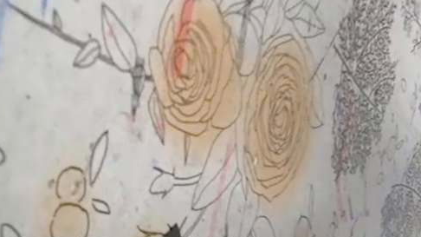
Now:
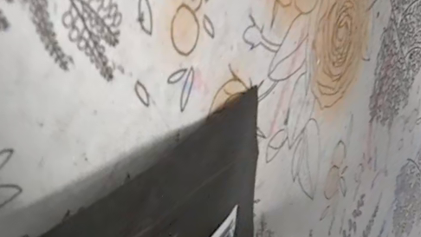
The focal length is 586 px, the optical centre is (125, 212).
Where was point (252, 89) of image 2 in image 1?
[172, 232]
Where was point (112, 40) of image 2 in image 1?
out of view
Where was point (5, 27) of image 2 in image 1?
out of view
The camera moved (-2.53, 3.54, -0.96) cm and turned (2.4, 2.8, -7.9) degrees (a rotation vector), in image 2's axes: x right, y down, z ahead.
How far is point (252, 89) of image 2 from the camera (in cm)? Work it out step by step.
Same point in image 1: (172, 232)
Lens distortion: small, but non-square pixels can throw off triangulation
Depth by eye ~ 13.0 cm
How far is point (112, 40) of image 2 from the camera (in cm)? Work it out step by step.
Same point in image 1: out of view, so can't triangulate
Depth by eye ~ 9.2 cm
